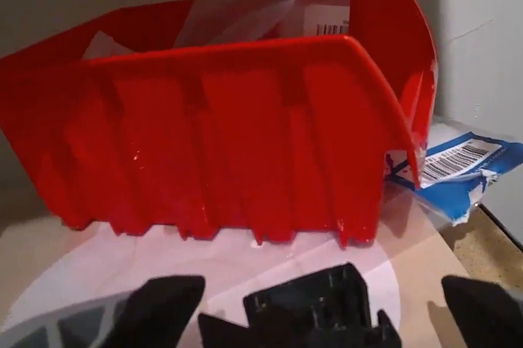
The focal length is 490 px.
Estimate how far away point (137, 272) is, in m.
0.172
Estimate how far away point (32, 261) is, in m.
0.187
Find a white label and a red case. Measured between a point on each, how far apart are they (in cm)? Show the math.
White label: at (458, 159), depth ≈ 20.2 cm
Red case: at (267, 135), depth ≈ 14.9 cm
Gap in the image plane ≈ 7.4 cm
Depth gap = 20.2 - 14.9 = 5.3 cm
Straight-line distance = √(gap in the image plane² + depth gap²) = √(7.4² + 5.3²) = 9.1 cm
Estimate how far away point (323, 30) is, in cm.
18.5
